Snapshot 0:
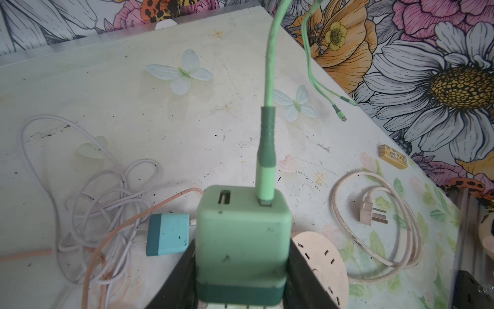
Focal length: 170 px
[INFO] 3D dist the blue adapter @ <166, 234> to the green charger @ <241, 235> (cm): 16.4
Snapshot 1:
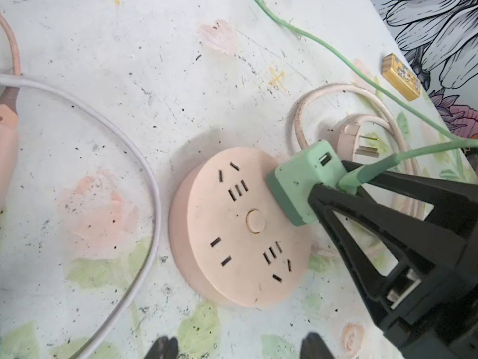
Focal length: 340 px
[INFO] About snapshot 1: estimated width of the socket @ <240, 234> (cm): 7.9
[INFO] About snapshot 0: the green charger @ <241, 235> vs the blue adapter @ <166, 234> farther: blue adapter
